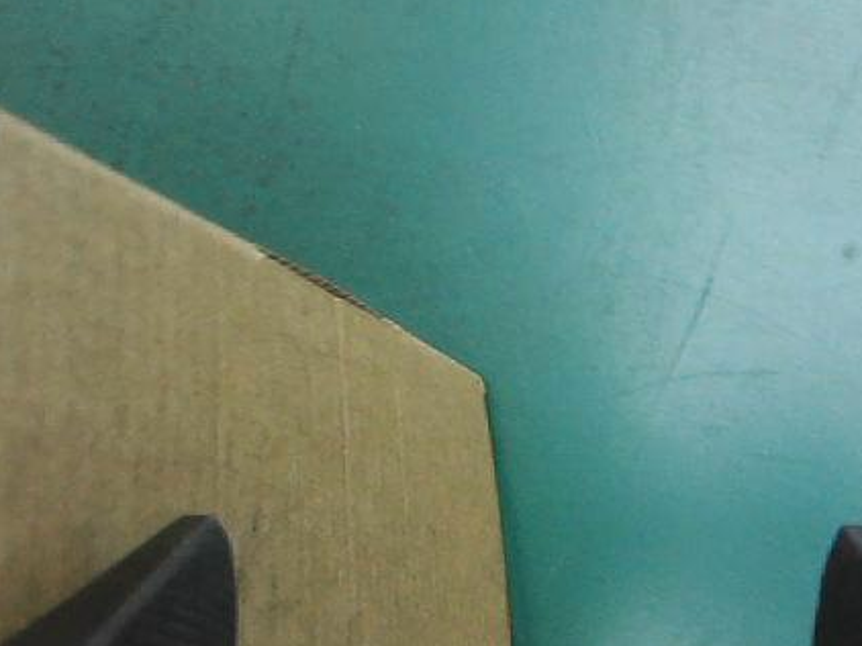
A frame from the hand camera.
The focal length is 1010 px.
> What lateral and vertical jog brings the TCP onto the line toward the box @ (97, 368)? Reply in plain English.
2.0 inches to the left and 1.0 inches up.
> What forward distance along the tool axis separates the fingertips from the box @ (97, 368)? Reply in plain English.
Around 0.3 inches to go.
